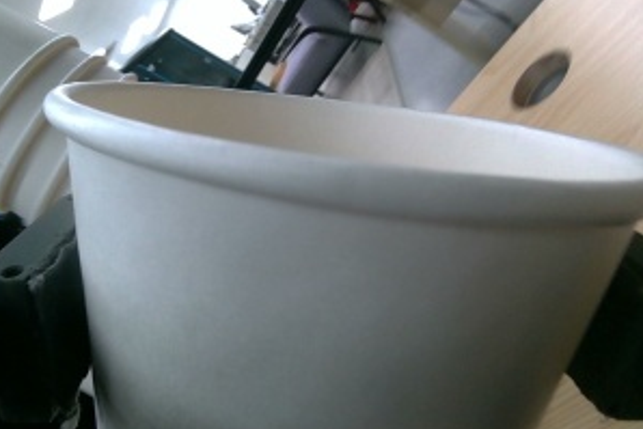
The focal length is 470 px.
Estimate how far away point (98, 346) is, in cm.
6.9
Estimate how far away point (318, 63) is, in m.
3.284
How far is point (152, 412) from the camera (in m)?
0.064
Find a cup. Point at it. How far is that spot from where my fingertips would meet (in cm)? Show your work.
Where the fingertips would meet: pixel (309, 208), depth ≈ 11.2 cm
Cup: pixel (335, 279), depth ≈ 4.6 cm
Forward = object depth − fingertip depth = 4.6 − 11.2 = -6.6 cm
Right of the fingertips ≈ -0.3 cm
Down from the fingertips ≈ 0.3 cm
Distance = √(forward² + right² + down²) = √((-6.6)² + (-0.3)² + 0.3²) = 6.6 cm
